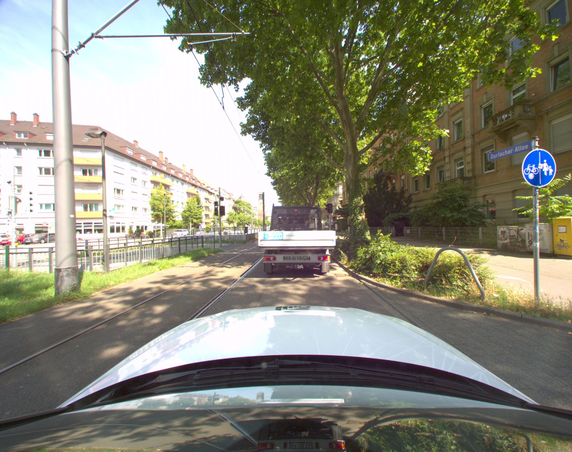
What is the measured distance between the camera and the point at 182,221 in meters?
51.5

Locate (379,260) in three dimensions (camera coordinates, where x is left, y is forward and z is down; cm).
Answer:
(-240, 578, 96)

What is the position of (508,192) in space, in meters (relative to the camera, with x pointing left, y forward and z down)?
(-15.45, 15.16, -2.25)

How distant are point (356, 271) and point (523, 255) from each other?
22.0 ft

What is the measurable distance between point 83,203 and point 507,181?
5320cm

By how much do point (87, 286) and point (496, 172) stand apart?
23.7 m

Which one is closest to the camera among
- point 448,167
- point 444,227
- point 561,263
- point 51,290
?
point 51,290

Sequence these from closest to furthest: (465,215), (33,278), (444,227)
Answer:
(33,278) < (465,215) < (444,227)

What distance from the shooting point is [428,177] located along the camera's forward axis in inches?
968

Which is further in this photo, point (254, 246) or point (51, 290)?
point (254, 246)

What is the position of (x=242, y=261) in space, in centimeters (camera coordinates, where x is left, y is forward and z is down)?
(208, 931, 158)

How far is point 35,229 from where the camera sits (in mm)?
34142

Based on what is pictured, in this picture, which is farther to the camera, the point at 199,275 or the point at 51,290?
the point at 199,275

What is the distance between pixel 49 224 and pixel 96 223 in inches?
246

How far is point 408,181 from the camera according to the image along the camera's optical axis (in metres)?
28.0

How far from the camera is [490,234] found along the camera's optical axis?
11398 mm

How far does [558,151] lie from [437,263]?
50.1 ft

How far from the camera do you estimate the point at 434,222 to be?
13.9 meters

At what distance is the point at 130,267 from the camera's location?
7.41 meters

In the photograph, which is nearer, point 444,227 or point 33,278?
point 33,278

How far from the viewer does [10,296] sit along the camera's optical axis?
456 centimetres

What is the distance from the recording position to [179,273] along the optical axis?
702 centimetres

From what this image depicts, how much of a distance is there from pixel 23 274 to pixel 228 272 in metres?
6.10
